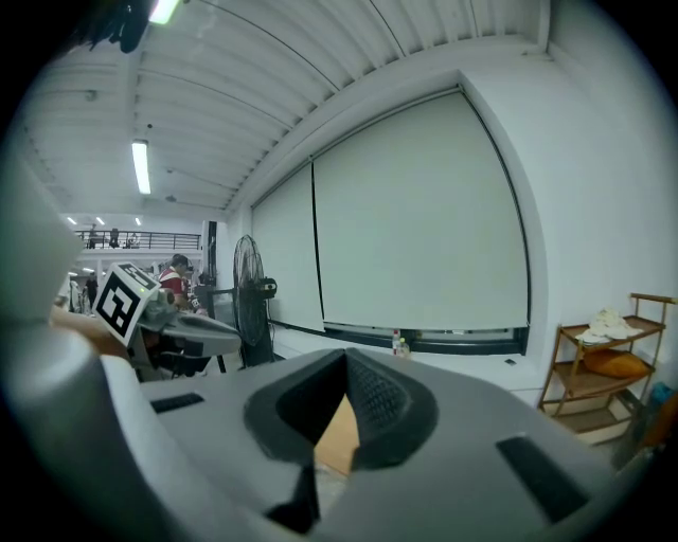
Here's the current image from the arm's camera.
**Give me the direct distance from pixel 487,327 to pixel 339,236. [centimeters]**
140

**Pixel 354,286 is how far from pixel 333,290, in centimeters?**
26

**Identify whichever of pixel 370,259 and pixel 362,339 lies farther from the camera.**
pixel 362,339

